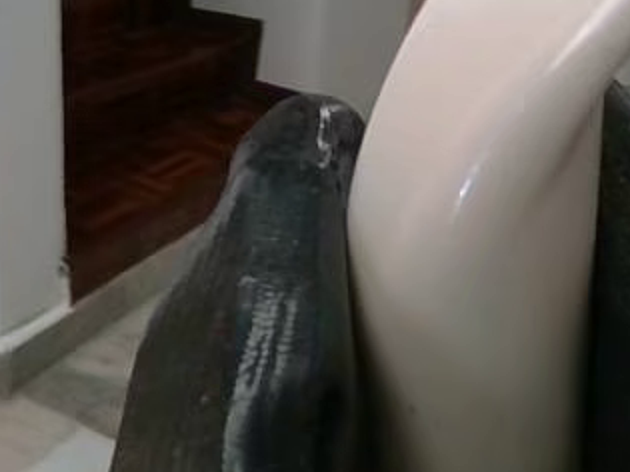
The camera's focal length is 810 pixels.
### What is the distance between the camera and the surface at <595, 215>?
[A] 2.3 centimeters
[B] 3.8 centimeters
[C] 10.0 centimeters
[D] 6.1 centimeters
D

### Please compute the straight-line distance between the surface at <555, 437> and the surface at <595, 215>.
1.8 centimeters.

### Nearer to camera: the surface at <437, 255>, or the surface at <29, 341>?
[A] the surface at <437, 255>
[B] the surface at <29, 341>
A

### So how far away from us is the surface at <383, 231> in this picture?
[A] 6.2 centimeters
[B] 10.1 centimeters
A

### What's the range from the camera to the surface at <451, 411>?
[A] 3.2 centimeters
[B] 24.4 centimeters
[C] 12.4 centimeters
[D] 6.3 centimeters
D

